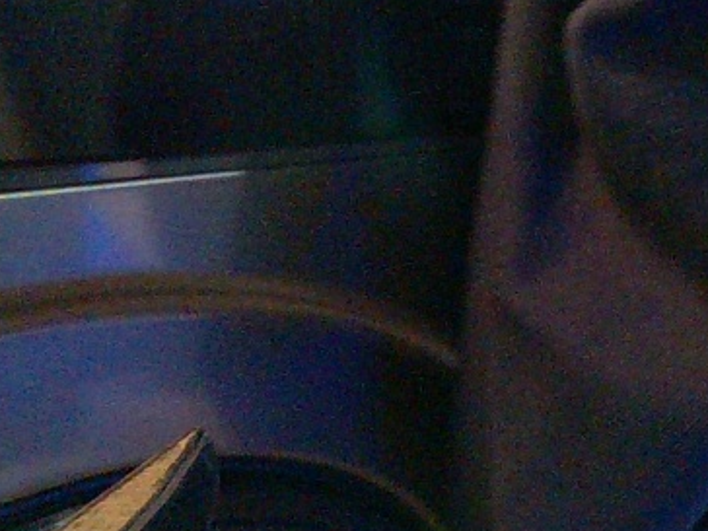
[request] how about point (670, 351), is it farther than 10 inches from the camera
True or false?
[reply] false
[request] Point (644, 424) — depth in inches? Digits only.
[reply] 5.9
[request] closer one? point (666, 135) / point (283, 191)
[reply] point (666, 135)
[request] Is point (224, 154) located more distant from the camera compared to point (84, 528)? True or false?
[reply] true
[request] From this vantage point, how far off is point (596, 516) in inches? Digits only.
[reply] 6.8
